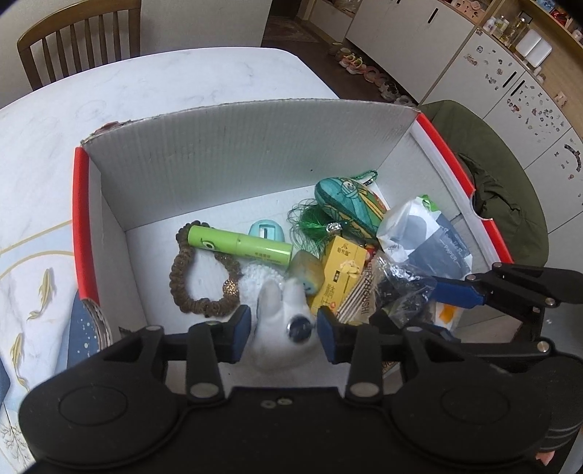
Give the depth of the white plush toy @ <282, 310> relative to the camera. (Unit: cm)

15.3

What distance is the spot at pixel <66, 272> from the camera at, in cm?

17.9

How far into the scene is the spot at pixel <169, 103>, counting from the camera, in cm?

27.9

